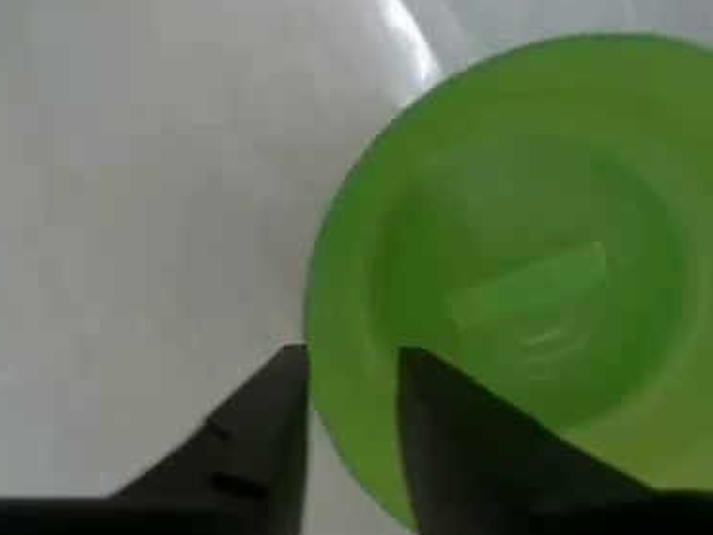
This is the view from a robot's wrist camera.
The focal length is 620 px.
<question>In this picture, how far from the camera is the bright green bowl near 591,248? (Unit: cm) Digits only.</question>
<answer>17.9</answer>
<question>Would you say pixel 173,346 or pixel 455,186 is farther from the camera?</question>
<answer>pixel 173,346</answer>
<question>I'd like the distance from the camera to pixel 621,344. (Unit: cm) Digits only.</question>
<answer>18.4</answer>
<question>farther from camera: pixel 434,463 than pixel 123,221? Yes or no?</question>
<answer>No</answer>
<question>Estimate depth: pixel 328,121. (Unit: cm) Digits only.</question>
<answer>19.3</answer>
<question>the depth at pixel 163,445? (Unit: cm) Digits only.</question>
<answer>20.3</answer>
